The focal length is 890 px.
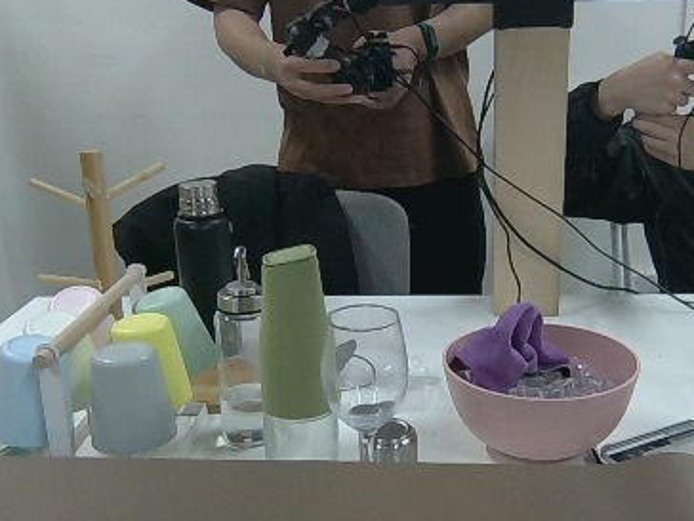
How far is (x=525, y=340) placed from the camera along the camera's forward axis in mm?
879

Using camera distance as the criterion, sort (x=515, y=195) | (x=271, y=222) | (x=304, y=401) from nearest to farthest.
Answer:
(x=304, y=401)
(x=515, y=195)
(x=271, y=222)

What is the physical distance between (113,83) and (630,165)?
1583 millimetres

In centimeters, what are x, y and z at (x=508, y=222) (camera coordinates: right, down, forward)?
(22.5, -5.3, 123.3)

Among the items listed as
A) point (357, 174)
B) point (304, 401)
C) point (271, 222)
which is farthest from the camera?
point (357, 174)

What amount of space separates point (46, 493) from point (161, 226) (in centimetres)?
74.8

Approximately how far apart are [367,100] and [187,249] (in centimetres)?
52.1

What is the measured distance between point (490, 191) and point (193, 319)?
1.673 ft

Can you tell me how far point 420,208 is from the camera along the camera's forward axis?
1.64 metres

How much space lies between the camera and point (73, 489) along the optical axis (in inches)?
26.44

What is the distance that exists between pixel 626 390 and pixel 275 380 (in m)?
0.33

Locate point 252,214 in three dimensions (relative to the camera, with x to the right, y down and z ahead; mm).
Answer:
(-151, -73, 1437)

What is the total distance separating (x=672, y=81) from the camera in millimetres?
1259

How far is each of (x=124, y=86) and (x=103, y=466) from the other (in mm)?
2010

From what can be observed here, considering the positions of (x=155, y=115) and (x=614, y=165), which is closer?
(x=614, y=165)

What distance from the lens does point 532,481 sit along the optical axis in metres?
0.65

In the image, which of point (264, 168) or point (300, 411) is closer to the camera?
point (300, 411)

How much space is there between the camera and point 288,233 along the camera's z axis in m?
1.44

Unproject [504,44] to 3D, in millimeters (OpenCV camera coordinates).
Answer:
(207, -283, 1178)

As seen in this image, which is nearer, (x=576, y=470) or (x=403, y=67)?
(x=576, y=470)

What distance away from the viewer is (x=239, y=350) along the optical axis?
900 mm

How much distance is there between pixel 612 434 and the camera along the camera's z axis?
0.92 metres

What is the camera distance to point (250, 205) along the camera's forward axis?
1.44 metres
